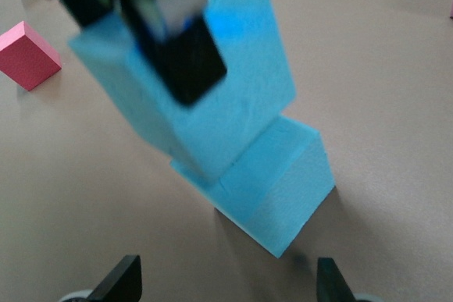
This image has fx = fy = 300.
Question: Where in the image can you see the held block?
Answer: (242, 75)

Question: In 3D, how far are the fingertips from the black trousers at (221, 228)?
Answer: Not found

